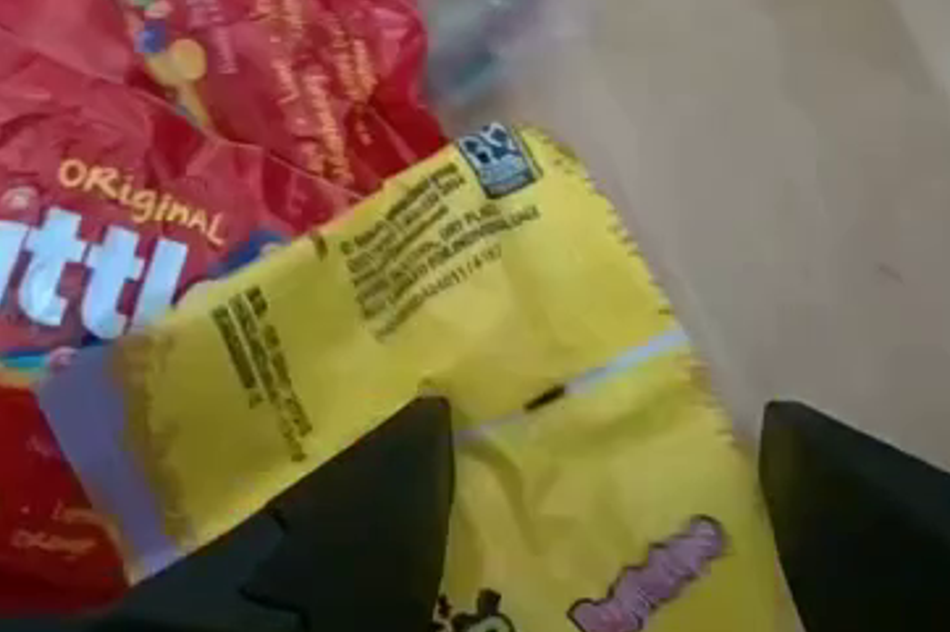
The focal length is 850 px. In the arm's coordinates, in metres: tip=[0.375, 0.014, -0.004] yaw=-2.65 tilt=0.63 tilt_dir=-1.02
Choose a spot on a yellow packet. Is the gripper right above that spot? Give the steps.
Yellow packet: pixel (471, 431)
Spot straight below the gripper: (605, 421)
Offset right in the picture ≈ -0.016 m
Offset up in the picture ≈ -0.003 m
Picture right, in the arm's axes = (cos(yaw), sin(yaw)) = (cos(-2.65), sin(-2.65)) = (-0.882, -0.472)
Picture up, in the arm's axes = (-sin(yaw), cos(yaw)) = (0.472, -0.882)
Move = offset right × picture right + offset up × picture up = -0.016 × (-0.882, -0.472) + (-0.003) × (0.472, -0.882) = (0.013, 0.010) m
Goal = tip + move = (0.375, 0.014) + (0.013, 0.010) = (0.388, 0.024) m
Length of the move = √(0.013² + 0.010²) = 0.016 m
Lined up (within 0.02 m)? 0.016 < 0.02, so yes
